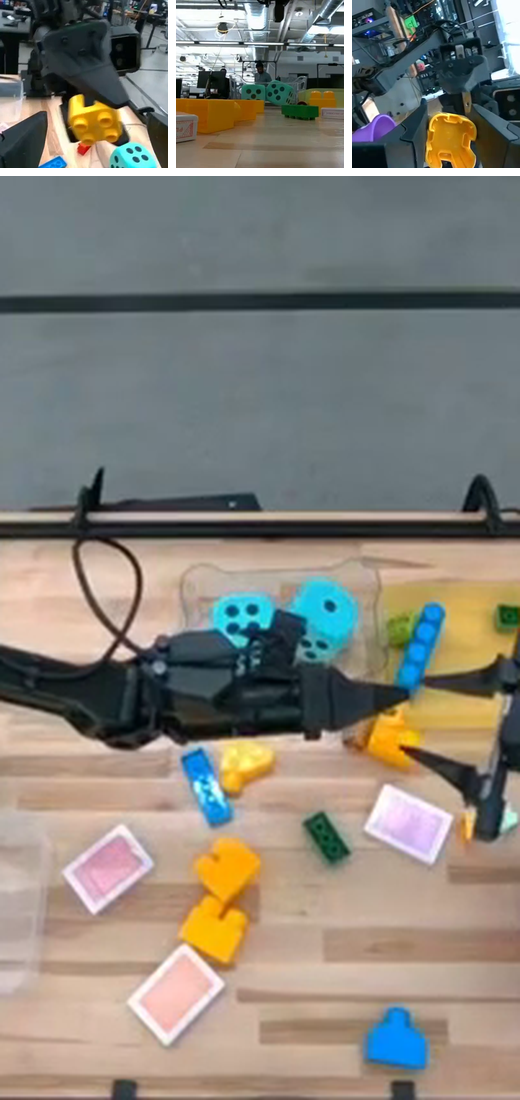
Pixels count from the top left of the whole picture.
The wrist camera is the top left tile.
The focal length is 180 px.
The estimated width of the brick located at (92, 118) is 3.6 centimetres.
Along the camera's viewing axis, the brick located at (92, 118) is 11.9 centimetres out.
